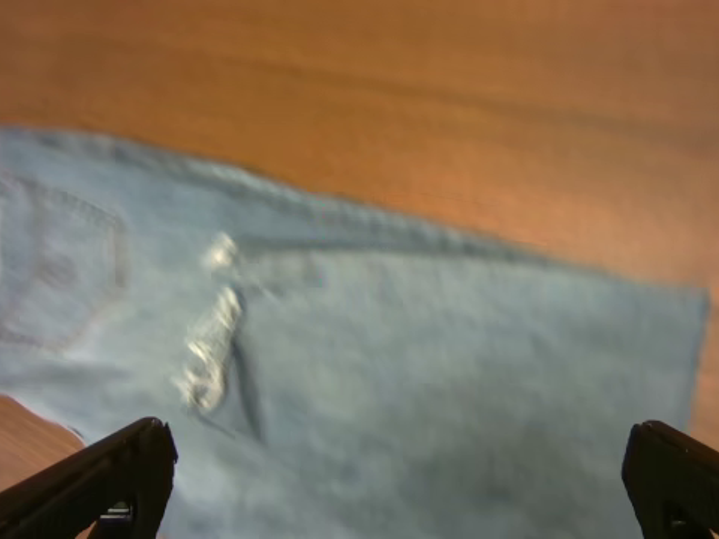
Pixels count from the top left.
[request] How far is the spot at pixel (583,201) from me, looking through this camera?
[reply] The picture puts the spot at pixel (583,201) at a depth of 28.9 cm.
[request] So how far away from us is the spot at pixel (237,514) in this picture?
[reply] From the lens, the spot at pixel (237,514) is about 32.8 cm away.
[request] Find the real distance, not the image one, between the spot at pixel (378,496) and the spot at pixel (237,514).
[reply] The estimated distance from the spot at pixel (237,514) to the spot at pixel (378,496) is 10.0 cm.
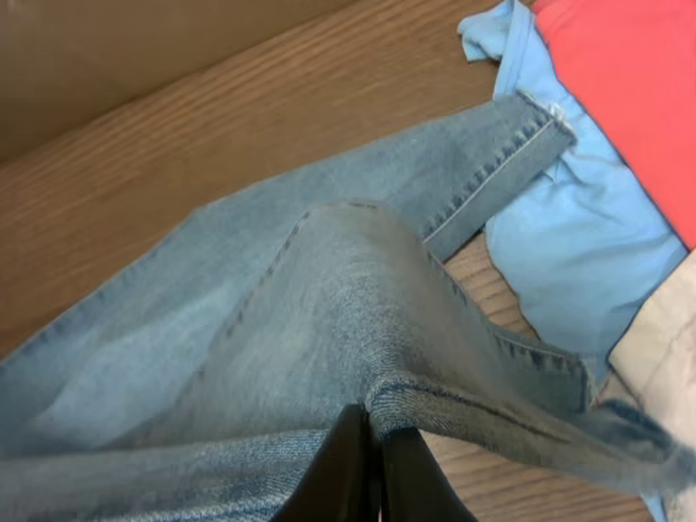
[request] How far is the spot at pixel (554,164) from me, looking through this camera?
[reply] The picture puts the spot at pixel (554,164) at a depth of 32.9 cm.
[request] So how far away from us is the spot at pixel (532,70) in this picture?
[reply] From the lens, the spot at pixel (532,70) is about 33.7 cm away.
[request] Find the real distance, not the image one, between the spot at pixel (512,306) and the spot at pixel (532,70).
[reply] The estimated distance from the spot at pixel (532,70) to the spot at pixel (512,306) is 17.4 cm.
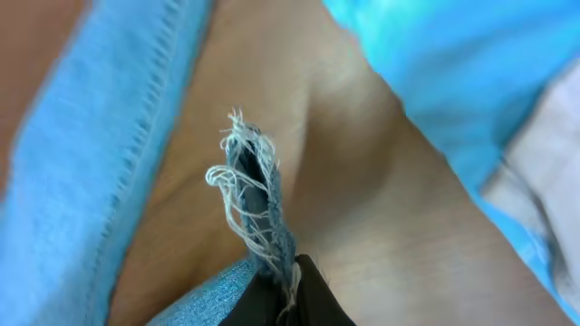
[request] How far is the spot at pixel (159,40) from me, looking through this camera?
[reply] The picture puts the spot at pixel (159,40) at a depth of 24.4 cm.
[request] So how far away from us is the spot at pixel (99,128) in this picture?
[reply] From the lens, the spot at pixel (99,128) is about 28.7 cm away.
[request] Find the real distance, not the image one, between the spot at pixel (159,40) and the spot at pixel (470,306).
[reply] The estimated distance from the spot at pixel (470,306) to the spot at pixel (159,40) is 33.5 cm.
